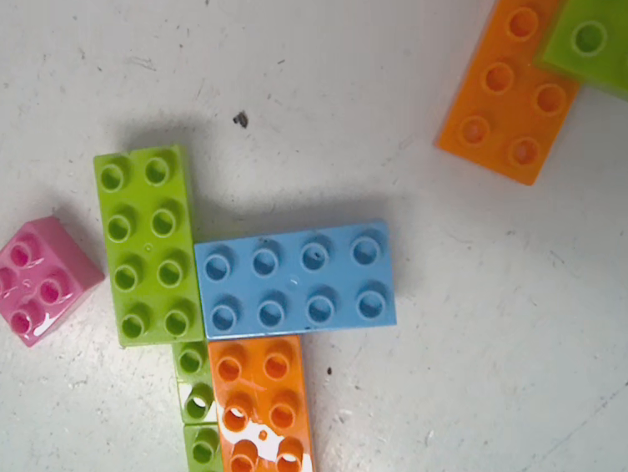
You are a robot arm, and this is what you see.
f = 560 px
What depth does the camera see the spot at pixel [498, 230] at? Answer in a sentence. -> It's 206 mm away.
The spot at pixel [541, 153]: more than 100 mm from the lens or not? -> yes
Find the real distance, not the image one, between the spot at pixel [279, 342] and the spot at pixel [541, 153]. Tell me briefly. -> Approximately 97 mm.
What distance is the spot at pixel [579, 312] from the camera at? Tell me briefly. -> Approximately 211 mm.
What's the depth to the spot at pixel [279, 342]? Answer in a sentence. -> It's roughly 193 mm from the lens.
